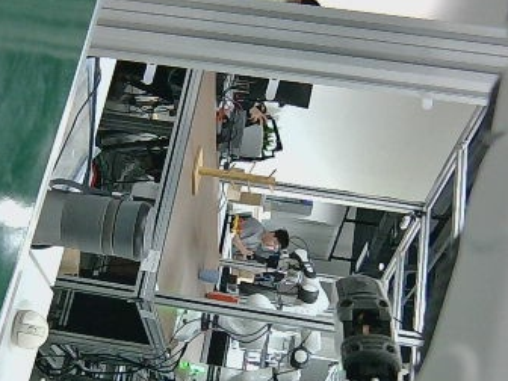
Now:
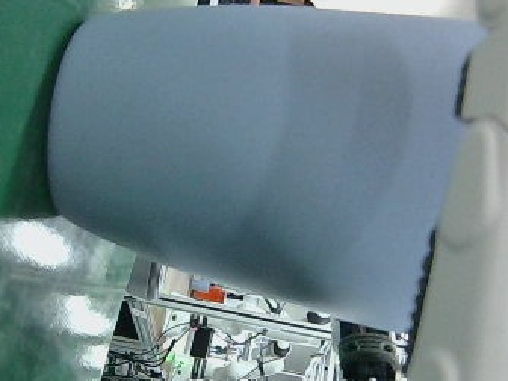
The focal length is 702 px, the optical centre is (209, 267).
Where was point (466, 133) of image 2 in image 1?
moved
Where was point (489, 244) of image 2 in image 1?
moved
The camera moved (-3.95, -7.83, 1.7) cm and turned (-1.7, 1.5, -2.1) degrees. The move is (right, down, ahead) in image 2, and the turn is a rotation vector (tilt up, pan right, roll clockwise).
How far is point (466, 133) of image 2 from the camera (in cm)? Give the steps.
Same point in image 1: it moved, so can't triangulate
Depth by eye ≈ 8.6 cm
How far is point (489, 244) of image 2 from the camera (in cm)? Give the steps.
Same point in image 1: it moved, so can't triangulate
Depth by eye ≈ 8.1 cm
